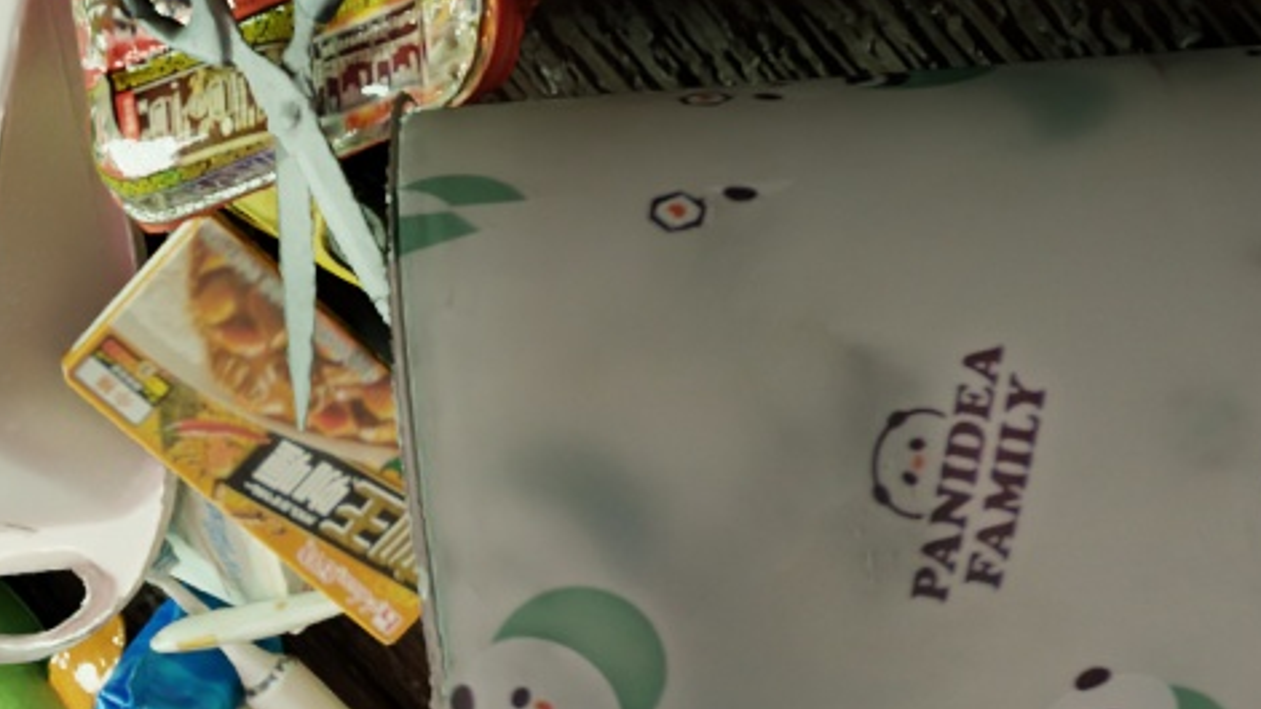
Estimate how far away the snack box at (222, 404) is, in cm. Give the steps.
Opposite edges: (80, 336), (418, 622)
Physical size ≈ 15.2 cm
Size in pixels = √((418 − 80)² + (622 − 336)²) = 443 px
Focal length ≈ 2460 px
Distance = focal length × physical size ÷ size in pixels = 2460 × 15.2 ÷ 443 = 84.4 cm
